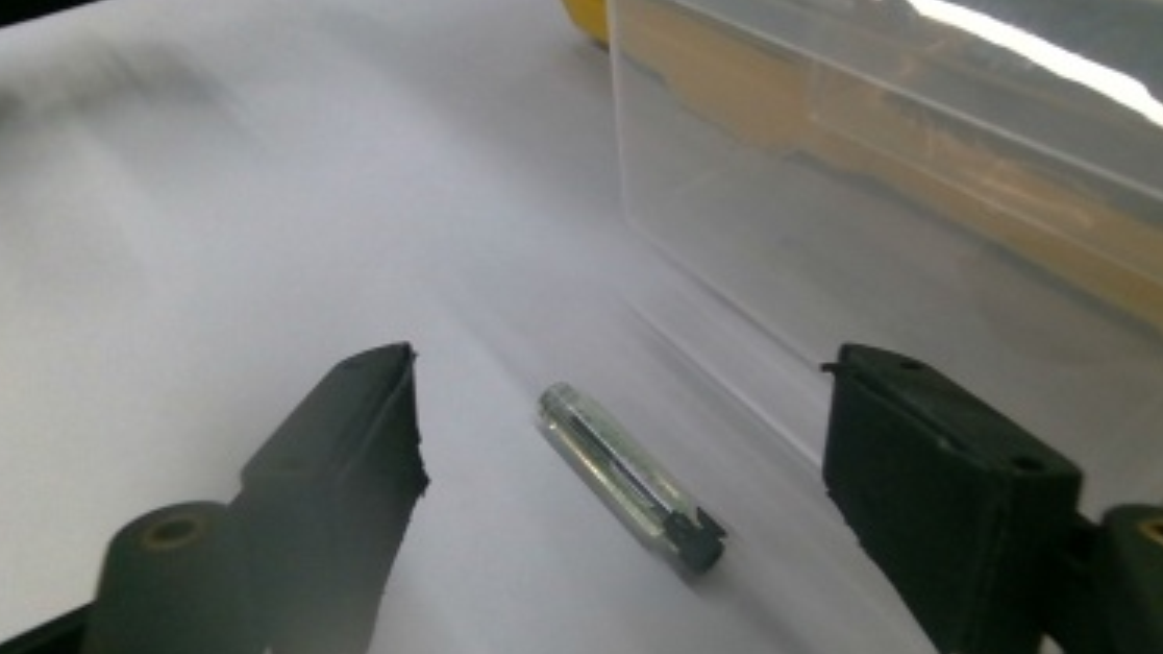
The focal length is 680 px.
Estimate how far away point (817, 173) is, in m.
0.213
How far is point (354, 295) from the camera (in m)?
0.198
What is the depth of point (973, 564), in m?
0.069
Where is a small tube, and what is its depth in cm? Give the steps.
Location: (611, 461)
Endpoints: (604, 502), (651, 455)
Size in pixels = √((651 - 604)² + (502 - 455)²) = 66 px
Physical size ≈ 1.4 cm
Depth = focal length × physical size / size in pixels = 680 × 1.4 / 66 = 14.4 cm
